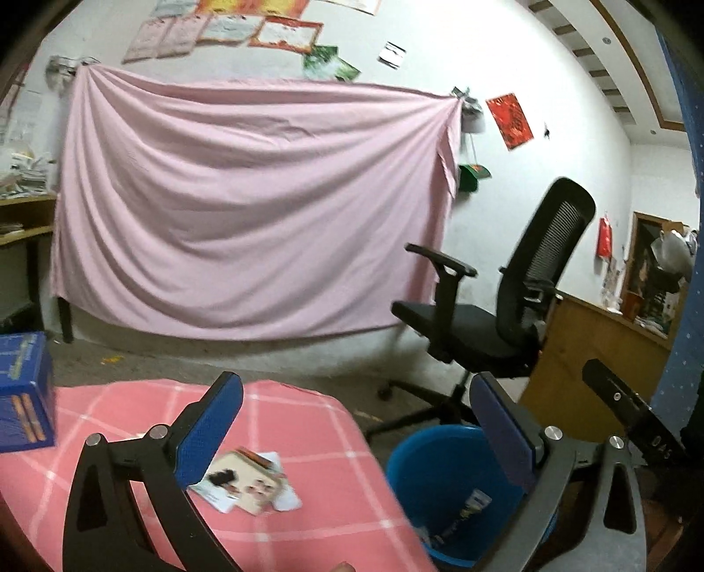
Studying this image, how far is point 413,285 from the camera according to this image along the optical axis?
1190mm

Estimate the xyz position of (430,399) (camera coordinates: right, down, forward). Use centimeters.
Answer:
(30.1, 40.2, 97.4)

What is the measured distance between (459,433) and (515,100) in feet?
5.686

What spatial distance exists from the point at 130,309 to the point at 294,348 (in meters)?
0.725

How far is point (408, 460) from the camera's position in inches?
12.93

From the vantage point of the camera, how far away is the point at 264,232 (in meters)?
0.925

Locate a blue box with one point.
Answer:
(23, 392)

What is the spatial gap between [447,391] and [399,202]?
1.097 metres

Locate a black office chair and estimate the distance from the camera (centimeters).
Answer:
(506,308), 56.2 centimeters

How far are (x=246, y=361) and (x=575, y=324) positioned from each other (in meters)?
1.193

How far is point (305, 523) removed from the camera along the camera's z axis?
0.156m

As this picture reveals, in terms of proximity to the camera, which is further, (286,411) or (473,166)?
(473,166)

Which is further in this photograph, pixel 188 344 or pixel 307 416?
pixel 188 344

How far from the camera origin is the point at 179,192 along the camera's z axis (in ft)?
2.444

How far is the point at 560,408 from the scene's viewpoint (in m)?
0.486

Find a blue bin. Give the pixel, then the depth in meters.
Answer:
(440, 480), 0.382 meters

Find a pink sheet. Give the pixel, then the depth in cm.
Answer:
(247, 206), 85.5 cm

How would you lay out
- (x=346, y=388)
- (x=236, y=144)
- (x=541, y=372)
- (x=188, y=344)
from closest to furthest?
(x=541, y=372)
(x=236, y=144)
(x=188, y=344)
(x=346, y=388)

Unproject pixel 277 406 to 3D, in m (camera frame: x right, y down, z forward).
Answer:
(-0.094, 0.137, 0.309)

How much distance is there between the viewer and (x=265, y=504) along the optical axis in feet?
0.548

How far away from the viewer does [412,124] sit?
945mm

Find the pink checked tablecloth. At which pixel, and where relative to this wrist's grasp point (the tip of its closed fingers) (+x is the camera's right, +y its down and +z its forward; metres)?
[307, 422], offset (-0.054, 0.116, 0.166)
